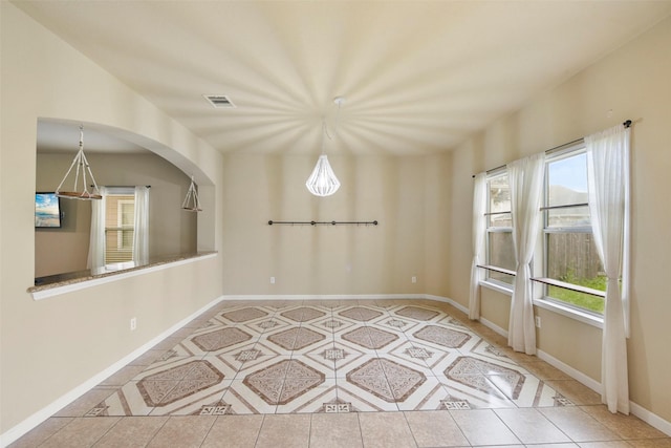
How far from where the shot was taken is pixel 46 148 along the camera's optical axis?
4.77 meters

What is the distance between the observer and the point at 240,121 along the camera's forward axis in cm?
377

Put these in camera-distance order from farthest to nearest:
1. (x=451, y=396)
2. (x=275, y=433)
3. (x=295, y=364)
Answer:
1. (x=295, y=364)
2. (x=451, y=396)
3. (x=275, y=433)

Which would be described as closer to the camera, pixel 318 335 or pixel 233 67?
pixel 233 67

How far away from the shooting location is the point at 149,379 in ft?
8.81

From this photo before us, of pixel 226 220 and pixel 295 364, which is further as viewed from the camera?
pixel 226 220

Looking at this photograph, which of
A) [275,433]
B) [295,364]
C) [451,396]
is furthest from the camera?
[295,364]

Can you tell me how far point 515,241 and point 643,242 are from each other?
1265mm

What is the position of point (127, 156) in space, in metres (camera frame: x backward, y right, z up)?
(-5.12, -3.68, 1.19)

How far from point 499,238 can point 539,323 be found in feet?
4.35

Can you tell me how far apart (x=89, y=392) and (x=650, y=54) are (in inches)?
201

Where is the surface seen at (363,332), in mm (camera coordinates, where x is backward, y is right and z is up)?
(-3889, 374, -1452)

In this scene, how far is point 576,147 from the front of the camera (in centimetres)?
268

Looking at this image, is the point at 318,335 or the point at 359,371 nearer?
the point at 359,371

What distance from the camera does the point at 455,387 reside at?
2.55 m

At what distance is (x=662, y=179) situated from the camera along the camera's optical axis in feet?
6.52

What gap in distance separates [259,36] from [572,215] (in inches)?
125

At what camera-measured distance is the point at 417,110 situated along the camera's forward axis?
3412mm

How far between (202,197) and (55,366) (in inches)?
129

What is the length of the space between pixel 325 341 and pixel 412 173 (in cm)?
357

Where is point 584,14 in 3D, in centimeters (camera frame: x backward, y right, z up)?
(-190, 164, 138)

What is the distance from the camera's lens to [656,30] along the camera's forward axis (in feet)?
6.61

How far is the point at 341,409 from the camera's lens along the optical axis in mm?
2254
